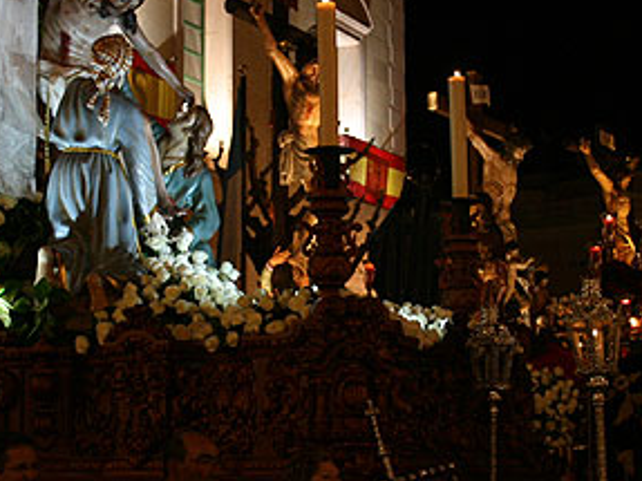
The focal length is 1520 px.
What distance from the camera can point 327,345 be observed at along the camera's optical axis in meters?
7.08

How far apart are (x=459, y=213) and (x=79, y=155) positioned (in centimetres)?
269

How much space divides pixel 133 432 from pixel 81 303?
99 cm

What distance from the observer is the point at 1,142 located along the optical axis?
373 inches

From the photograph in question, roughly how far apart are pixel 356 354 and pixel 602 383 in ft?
3.72

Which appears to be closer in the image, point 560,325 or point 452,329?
point 452,329

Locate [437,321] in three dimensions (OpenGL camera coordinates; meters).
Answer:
(0.74, -0.51, -9.64)

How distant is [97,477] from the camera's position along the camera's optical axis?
25.0 feet

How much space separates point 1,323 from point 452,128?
8.51ft

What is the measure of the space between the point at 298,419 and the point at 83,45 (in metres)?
3.67

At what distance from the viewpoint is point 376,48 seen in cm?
2761

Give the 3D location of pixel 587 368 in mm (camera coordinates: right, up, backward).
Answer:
(1259, -603, -7190)

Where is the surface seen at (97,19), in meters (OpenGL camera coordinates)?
(-1.45, 1.43, -9.89)

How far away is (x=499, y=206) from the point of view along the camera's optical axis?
15.8 m

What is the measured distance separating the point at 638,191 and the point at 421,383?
40738 mm

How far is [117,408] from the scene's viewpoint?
25.2ft

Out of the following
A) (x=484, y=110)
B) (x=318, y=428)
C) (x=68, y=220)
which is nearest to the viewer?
(x=318, y=428)

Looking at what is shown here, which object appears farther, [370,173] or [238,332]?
[370,173]

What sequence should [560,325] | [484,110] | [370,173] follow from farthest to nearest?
1. [370,173]
2. [484,110]
3. [560,325]

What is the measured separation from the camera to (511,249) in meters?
14.5

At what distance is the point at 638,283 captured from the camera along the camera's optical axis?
9.73 metres

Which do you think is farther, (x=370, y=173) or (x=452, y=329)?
(x=370, y=173)

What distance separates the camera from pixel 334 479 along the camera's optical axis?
220 inches
